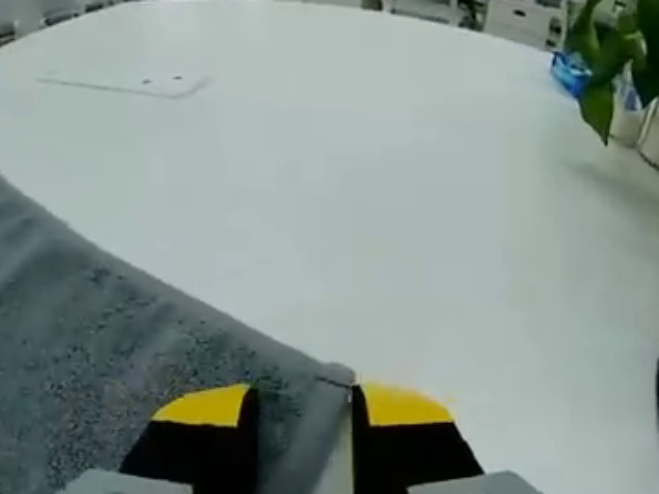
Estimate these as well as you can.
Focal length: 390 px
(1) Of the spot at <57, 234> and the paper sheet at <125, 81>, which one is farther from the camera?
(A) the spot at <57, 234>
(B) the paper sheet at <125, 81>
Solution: B
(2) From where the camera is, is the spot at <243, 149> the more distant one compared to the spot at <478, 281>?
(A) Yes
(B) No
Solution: A
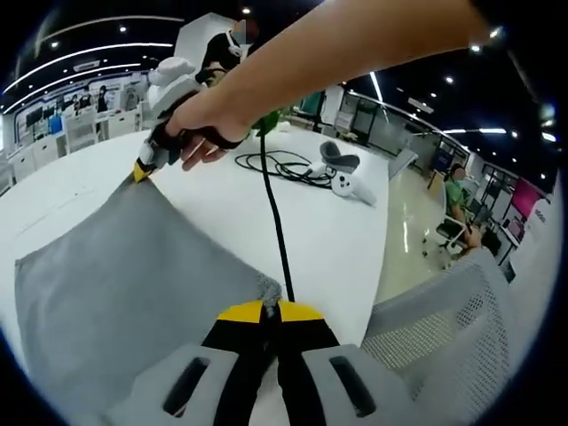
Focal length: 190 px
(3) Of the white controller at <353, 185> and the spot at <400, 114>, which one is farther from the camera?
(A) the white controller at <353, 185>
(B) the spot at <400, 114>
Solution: B
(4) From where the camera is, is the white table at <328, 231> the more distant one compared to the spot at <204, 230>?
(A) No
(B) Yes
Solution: B
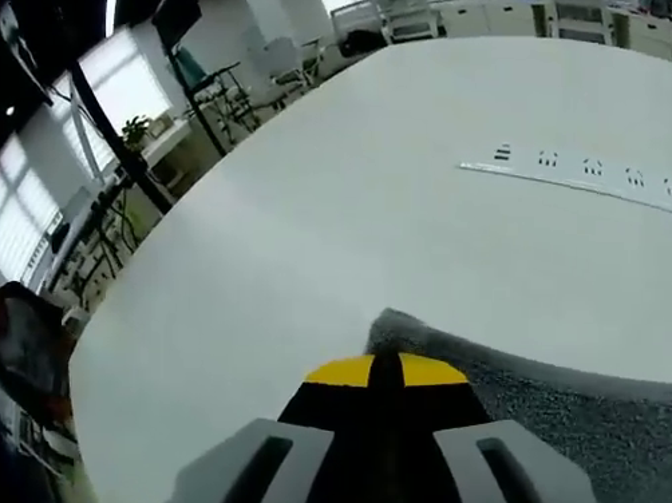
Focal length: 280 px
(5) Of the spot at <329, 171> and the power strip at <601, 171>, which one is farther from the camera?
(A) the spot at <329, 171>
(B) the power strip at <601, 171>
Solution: A
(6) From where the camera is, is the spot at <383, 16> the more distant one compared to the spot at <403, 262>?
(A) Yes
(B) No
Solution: A
